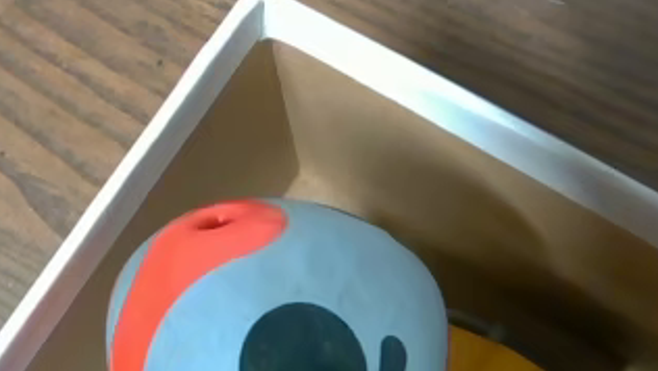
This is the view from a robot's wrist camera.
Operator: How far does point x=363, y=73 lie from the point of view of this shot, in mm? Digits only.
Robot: 109
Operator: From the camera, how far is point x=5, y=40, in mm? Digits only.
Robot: 221
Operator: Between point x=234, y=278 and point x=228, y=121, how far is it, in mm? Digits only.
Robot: 58
